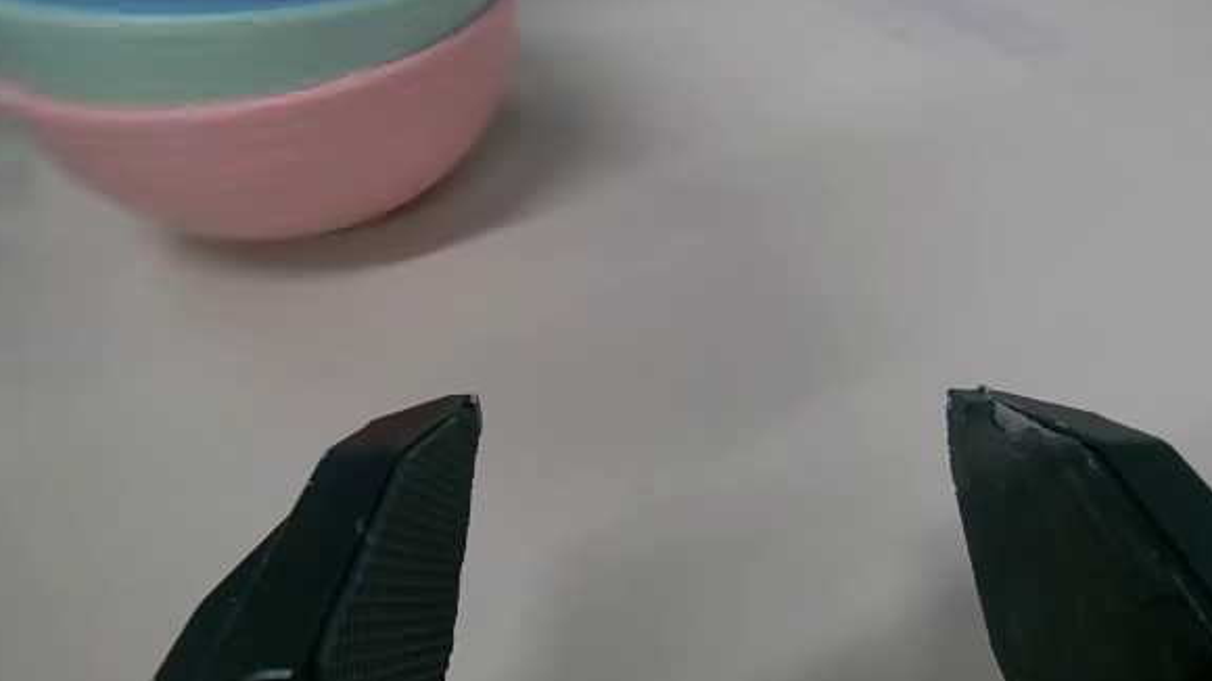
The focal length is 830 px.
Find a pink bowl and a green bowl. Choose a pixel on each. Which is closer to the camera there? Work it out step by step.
Pink bowl: at (322, 159), depth ≈ 19.3 cm
Green bowl: at (65, 55), depth ≈ 16.9 cm
Comparison: 16.9 < 19.3
Closer to the camera: green bowl
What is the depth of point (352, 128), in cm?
19.1
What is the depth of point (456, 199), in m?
0.246
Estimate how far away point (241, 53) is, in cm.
17.1
